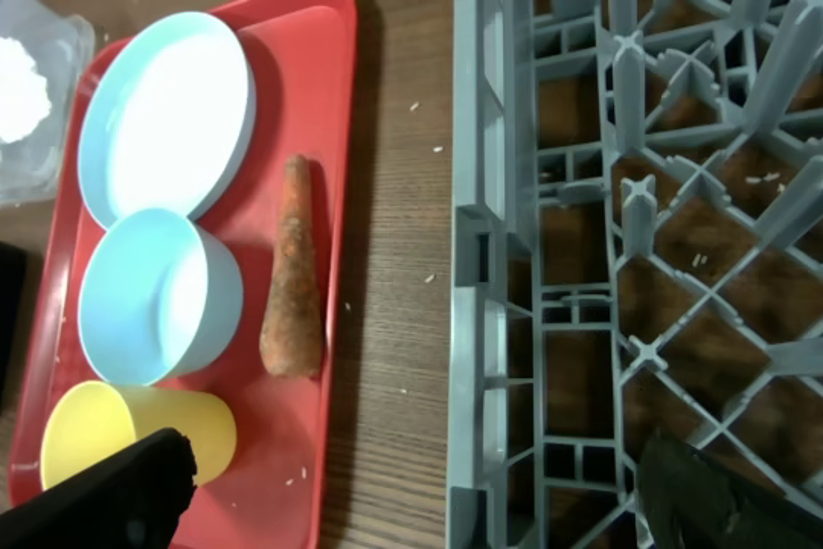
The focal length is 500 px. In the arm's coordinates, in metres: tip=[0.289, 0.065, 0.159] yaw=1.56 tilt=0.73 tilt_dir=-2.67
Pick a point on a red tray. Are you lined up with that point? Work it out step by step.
Red tray: pixel (343, 92)
Going straight down, the gripper lands at: (538, 409)
Error right in the image ~ -0.115 m
Error up in the image ~ 0.194 m
Image right, in the arm's axes = (cos(yaw), sin(yaw)) = (cos(1.56), sin(1.56)) = (0.011, 1.000)
Image up, in the arm's axes = (-sin(yaw), cos(yaw)) = (-1.000, 0.011)
Move = error right * image right + error up * image up = -0.115 * (0.011, 1.000) + 0.194 * (-1.000, 0.011) = (-0.195, -0.113) m
New position = tip + move = (0.289, 0.065) + (-0.195, -0.113) = (0.094, -0.048) m
Length of the move = sqrt((-0.195)**2 + (-0.113)**2) = 0.225 m
Lined up (within 0.02 m)? 0.225 >= 0.02, so no
